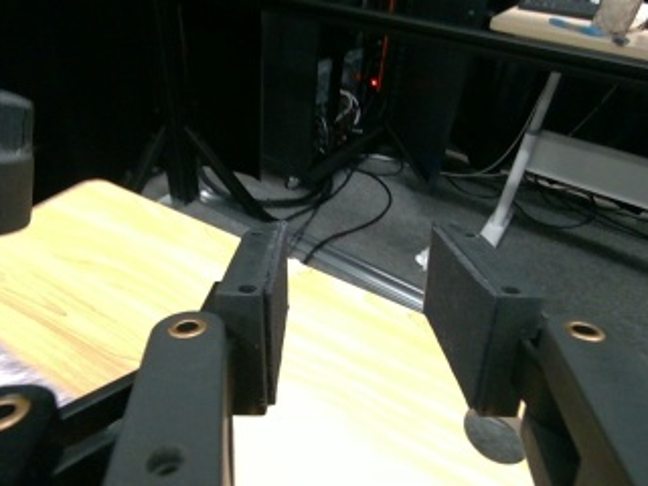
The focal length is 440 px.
For this image, determine the depth of the surface at (266, 150).
A) 2.9 ft B) 5.2 ft
B
Need to know if the surface at (270, 397) is further from the camera than the surface at (487, 33).
A) No B) Yes
A
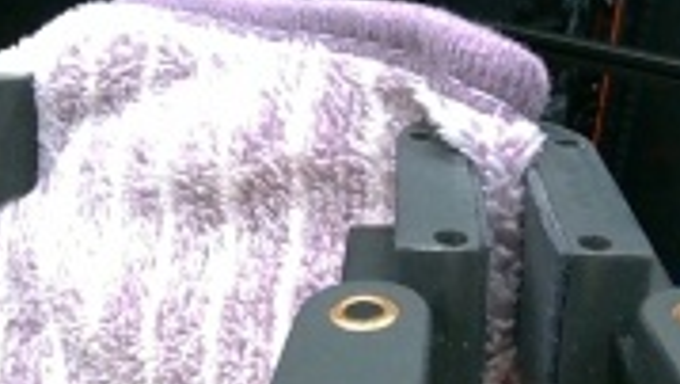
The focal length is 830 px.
For this image, determine the depth of the surface at (476, 290). Give it in feet.
0.3 ft
Need to know if the surface at (24, 134) is further from the camera than the surface at (624, 85).
A) No B) Yes
A
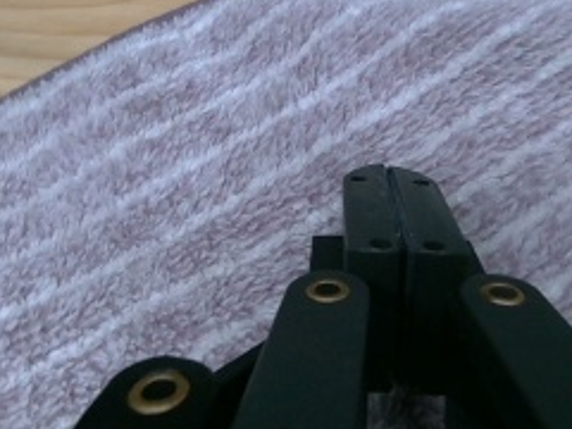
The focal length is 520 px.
For this image, determine the depth of the surface at (258, 22).
A) 0.9 ft B) 0.5 ft C) 0.3 ft D) 1.5 ft
B
Need to know if the surface at (139, 318) is further from the camera than the surface at (325, 330).
A) Yes B) No
A
